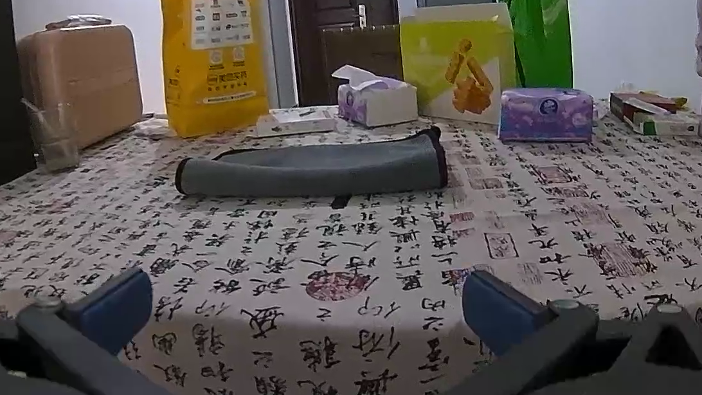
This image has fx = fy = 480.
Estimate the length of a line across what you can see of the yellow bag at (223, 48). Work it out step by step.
Physical size ≈ 18.8 cm
Opposite edges: (162, 53), (261, 45)
Size in the image = √((261 − 162)² + (53 − 45)²) = 99 px
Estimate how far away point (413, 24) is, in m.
0.805
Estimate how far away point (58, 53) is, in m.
0.733
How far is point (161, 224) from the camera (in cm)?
45.1
